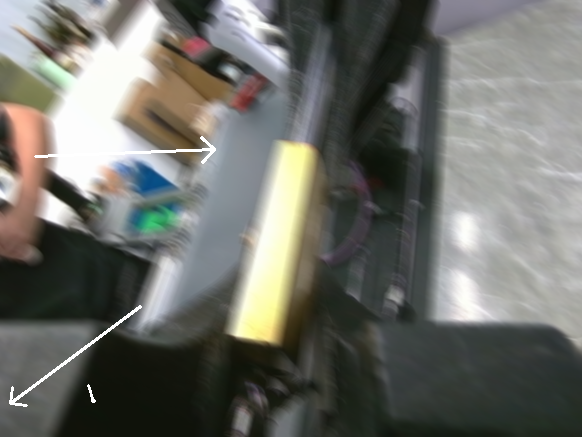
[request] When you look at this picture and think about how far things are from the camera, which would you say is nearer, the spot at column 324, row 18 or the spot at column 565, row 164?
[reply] the spot at column 324, row 18
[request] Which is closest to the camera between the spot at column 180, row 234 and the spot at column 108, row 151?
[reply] the spot at column 180, row 234
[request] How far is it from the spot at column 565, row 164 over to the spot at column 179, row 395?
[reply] ~49.6cm
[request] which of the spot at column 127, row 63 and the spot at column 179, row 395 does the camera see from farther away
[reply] the spot at column 127, row 63
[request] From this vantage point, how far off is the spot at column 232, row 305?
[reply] ~9.0cm
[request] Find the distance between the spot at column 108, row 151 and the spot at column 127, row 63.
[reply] ~65.5cm
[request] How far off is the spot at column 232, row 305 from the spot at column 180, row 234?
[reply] ~74.7cm
